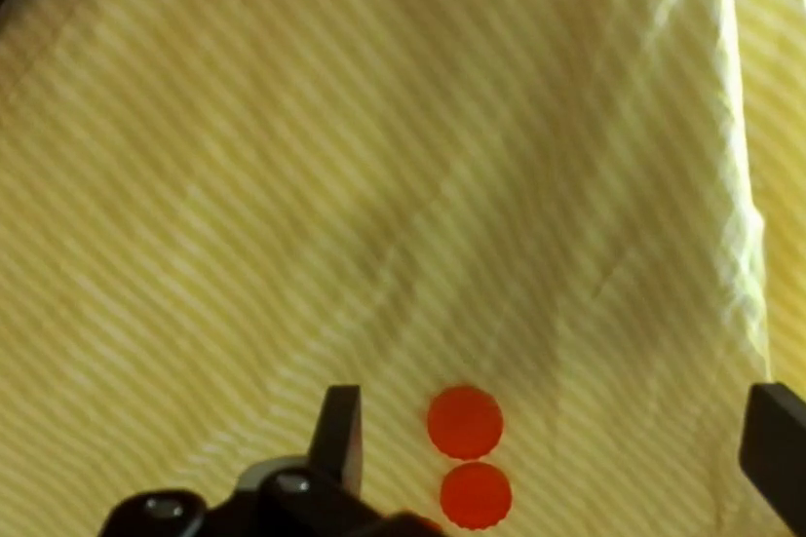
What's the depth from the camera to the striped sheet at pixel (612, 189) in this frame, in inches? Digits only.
9.9

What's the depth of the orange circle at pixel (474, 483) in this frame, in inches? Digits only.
12.5

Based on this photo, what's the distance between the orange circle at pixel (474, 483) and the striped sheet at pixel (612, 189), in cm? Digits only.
14.3

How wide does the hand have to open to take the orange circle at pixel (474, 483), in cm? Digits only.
3.1

